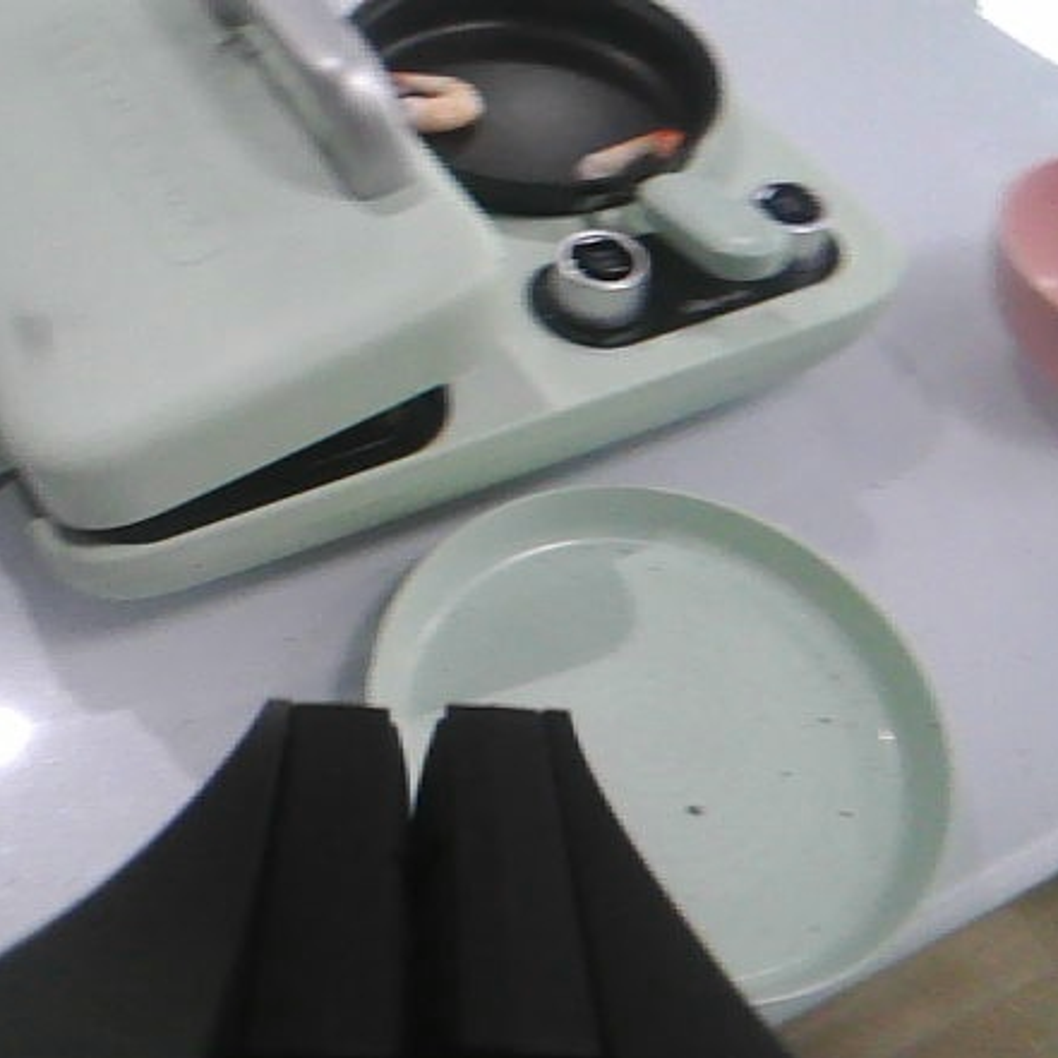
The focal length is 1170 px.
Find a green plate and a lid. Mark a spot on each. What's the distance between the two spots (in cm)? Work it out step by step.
Green plate: pixel (756, 713), depth ≈ 39.7 cm
Lid: pixel (195, 253), depth ≈ 36.8 cm
Difference across the image ≈ 23.6 cm
Depth difference = 39.7 - 36.8 = 2.9 cm
Distance = sqrt(difference across the image^2 + depth difference^2) = sqrt(23.6^2 + 2.9^2) = 23.8 cm
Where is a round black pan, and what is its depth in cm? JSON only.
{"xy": [579, 77], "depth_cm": 54.0}
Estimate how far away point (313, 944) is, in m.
0.081
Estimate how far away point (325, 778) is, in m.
0.102
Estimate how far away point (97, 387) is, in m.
0.343
